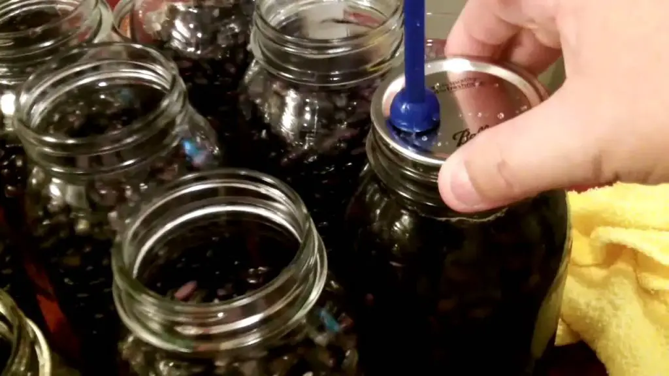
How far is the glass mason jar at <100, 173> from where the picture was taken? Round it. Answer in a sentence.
Its depth is about 17 inches.
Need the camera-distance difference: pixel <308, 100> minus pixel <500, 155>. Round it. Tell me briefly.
Roughly 4 inches farther from the camera.
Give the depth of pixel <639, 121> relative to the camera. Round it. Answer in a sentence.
It's roughly 13 inches from the lens.
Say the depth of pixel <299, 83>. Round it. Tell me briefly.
About 18 inches from the camera.
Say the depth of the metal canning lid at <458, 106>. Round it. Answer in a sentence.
The depth is 16 inches.
